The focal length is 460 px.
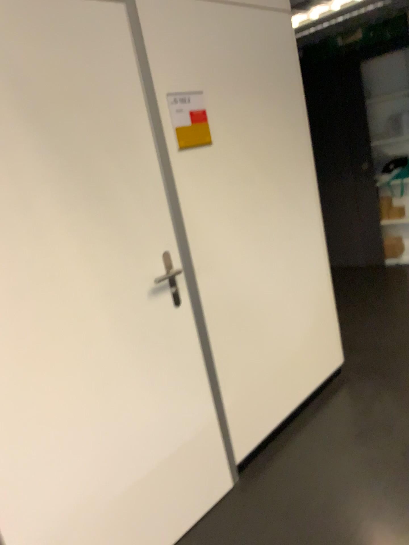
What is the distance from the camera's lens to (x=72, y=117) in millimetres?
1508

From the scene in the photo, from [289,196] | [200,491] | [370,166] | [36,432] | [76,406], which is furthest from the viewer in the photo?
[370,166]

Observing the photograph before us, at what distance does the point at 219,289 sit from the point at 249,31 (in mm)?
1235

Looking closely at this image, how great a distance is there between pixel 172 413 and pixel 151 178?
93 centimetres

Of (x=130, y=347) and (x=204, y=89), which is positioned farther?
(x=204, y=89)

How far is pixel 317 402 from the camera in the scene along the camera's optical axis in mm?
2609

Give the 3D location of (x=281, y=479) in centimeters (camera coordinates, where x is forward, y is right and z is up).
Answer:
(208, 34, -94)

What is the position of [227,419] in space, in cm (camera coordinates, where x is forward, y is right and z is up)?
(208, 10, -67)

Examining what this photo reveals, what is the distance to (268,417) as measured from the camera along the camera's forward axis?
2.32 metres

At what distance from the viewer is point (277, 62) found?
2.35 metres

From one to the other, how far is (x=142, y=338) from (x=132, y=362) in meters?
0.10

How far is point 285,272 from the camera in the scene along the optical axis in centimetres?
242

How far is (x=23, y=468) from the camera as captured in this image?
4.58 feet

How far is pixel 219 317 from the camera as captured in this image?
6.70 feet

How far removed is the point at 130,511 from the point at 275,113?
6.29 ft

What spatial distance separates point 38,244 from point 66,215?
0.14 m

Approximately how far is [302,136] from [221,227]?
87 centimetres

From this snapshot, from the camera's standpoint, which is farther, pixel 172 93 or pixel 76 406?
pixel 172 93

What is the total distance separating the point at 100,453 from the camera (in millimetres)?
1597

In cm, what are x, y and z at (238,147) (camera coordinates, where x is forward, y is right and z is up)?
(213, 15, 58)

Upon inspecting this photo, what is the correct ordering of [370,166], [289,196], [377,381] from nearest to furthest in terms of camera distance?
[289,196] < [377,381] < [370,166]

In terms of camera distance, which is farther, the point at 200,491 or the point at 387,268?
the point at 387,268

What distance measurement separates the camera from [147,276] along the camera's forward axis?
68.9 inches
